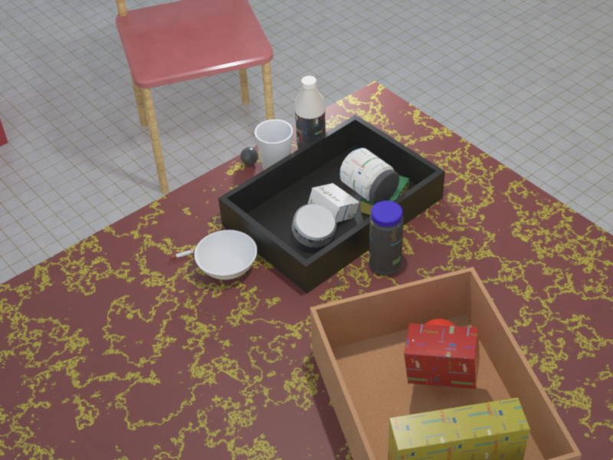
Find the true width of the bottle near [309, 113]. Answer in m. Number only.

0.06

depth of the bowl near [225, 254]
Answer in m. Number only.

1.91

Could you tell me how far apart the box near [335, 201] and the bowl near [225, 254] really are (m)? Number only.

0.24

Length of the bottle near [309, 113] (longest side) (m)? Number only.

0.14

